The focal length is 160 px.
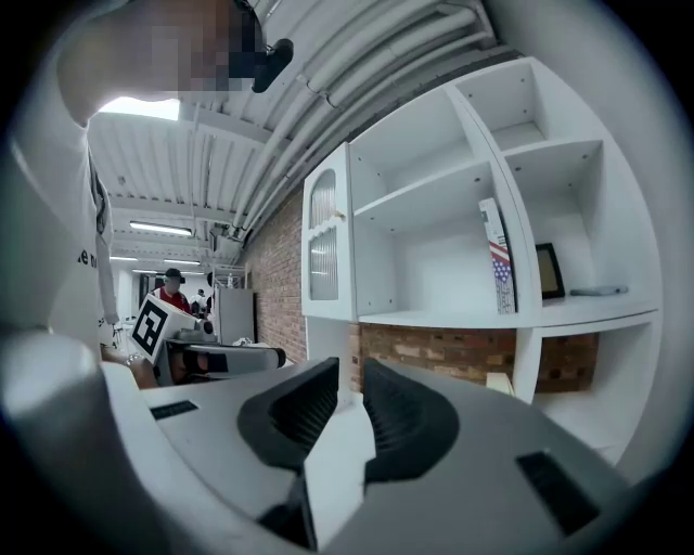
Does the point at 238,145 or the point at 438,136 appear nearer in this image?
the point at 438,136

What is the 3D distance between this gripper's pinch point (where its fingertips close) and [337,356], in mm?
708

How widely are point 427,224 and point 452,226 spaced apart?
3.53 inches

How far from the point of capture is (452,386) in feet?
0.205

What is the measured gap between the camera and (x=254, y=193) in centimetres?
206.7

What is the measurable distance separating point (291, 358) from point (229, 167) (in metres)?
2.322

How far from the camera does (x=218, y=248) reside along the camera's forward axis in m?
3.487

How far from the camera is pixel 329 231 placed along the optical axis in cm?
55.4

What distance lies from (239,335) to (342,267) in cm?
242.0

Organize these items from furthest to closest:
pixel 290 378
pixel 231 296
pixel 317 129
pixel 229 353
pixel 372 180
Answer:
1. pixel 231 296
2. pixel 317 129
3. pixel 372 180
4. pixel 229 353
5. pixel 290 378

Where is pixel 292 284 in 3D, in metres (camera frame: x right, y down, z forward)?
(-0.530, 0.061, 1.439)

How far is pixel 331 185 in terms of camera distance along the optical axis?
0.567 m

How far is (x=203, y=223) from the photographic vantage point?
2.709 m

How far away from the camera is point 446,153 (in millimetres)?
485

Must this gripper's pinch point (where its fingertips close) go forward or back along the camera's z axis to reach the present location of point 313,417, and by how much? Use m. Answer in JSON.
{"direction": "back", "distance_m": 0.031}

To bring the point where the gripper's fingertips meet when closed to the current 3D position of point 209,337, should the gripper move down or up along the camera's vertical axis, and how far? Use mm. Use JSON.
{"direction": "down", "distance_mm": 31}

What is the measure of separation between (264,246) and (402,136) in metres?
2.264

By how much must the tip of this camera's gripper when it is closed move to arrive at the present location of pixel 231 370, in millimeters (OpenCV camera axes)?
(-107, 36, 18)

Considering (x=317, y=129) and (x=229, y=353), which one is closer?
(x=229, y=353)

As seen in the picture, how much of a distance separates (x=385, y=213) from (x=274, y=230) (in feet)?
6.029

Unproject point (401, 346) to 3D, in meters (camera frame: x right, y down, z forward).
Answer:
(0.224, 0.300, 0.668)

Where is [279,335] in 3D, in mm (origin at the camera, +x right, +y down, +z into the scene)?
(-768, 622, 1629)

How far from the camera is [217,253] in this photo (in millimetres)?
3854

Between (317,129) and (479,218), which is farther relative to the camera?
(317,129)

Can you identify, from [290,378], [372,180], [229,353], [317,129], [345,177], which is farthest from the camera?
[317,129]

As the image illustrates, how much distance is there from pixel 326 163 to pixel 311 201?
17.3 centimetres

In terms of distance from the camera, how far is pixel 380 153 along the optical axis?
1.829 ft
